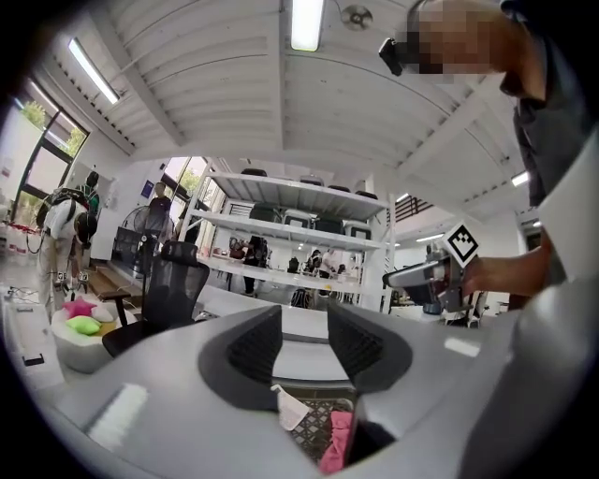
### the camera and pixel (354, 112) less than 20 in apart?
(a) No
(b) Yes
(a) No

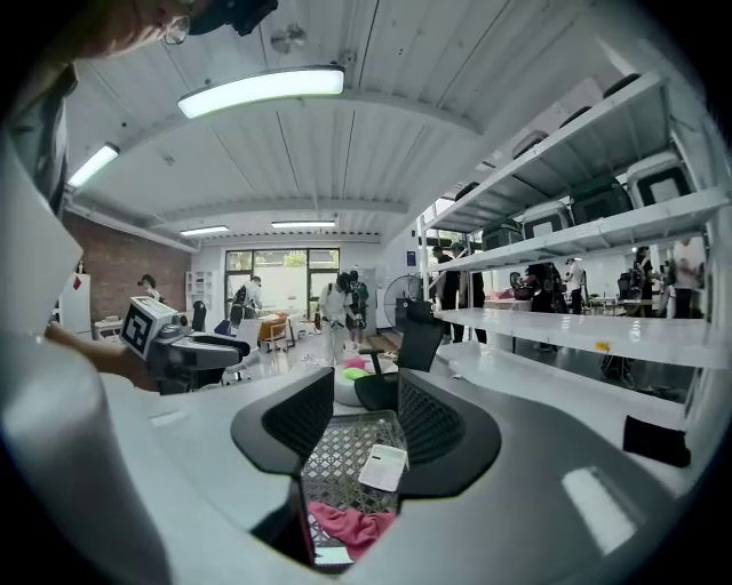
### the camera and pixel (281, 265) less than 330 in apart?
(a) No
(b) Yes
(b) Yes

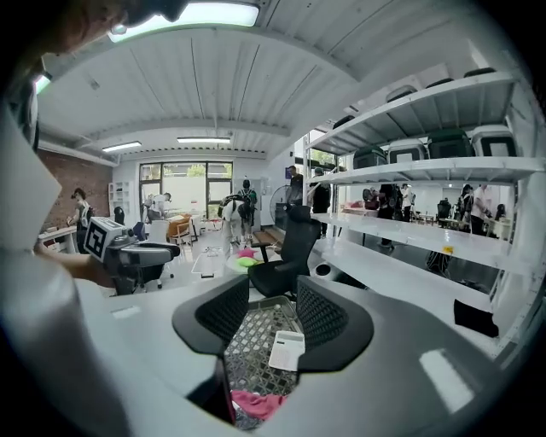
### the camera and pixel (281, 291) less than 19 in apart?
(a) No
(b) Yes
(a) No

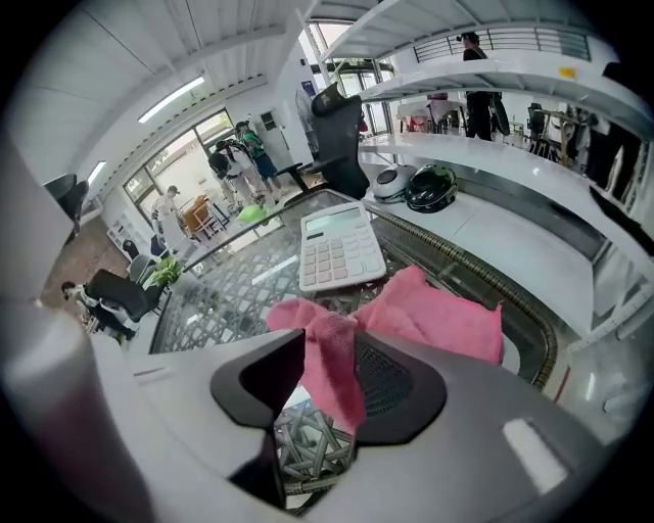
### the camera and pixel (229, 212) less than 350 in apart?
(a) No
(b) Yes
(b) Yes

